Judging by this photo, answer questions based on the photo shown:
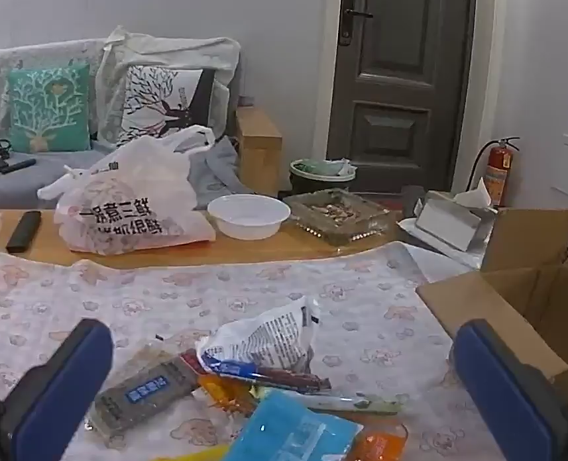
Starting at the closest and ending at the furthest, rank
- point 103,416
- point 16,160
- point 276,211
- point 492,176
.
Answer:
point 103,416
point 276,211
point 16,160
point 492,176

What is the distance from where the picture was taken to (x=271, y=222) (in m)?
0.665

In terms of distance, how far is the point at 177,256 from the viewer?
600 millimetres

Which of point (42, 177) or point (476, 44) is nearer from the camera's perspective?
point (42, 177)

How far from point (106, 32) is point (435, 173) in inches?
80.36

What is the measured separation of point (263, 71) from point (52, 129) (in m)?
0.987

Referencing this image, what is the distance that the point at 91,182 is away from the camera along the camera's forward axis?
0.517m

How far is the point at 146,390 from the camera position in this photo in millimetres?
331

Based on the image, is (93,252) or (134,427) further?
(93,252)

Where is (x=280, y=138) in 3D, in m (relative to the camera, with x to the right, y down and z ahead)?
(-0.010, -0.275, 1.191)

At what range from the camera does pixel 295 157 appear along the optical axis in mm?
1990

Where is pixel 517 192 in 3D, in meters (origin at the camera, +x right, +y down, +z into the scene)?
(1.310, -0.195, 2.007)

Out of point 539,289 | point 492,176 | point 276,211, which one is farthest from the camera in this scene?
point 492,176

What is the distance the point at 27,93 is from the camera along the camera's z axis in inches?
54.50

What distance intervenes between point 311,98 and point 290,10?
43.9 cm

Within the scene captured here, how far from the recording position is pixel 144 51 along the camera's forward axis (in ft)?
5.100

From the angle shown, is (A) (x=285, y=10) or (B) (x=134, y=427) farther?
(A) (x=285, y=10)

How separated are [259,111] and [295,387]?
1.501 metres

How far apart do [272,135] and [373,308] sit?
80.7 centimetres

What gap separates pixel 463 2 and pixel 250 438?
2.538 metres

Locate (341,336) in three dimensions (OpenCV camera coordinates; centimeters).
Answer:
(6.7, 12.3, 45.9)

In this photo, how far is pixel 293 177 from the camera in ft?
5.468

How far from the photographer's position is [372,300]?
0.528m
